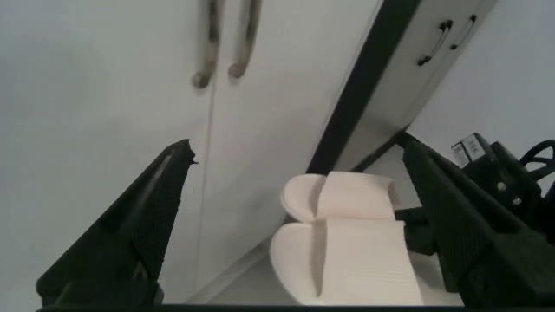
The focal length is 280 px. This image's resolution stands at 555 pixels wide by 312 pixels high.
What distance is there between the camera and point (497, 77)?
945 mm

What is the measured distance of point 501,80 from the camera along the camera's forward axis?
0.941 meters

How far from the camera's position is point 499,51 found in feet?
3.012

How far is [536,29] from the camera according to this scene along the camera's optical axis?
0.861m

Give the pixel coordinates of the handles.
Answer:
[212, 48]

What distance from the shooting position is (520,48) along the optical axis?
87.8cm

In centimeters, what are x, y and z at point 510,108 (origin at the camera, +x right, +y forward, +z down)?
(80.0, 95.3, -17.2)

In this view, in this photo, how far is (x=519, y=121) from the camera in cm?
94.8

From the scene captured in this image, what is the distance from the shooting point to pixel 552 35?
2.727ft

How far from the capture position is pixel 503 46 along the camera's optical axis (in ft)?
2.975
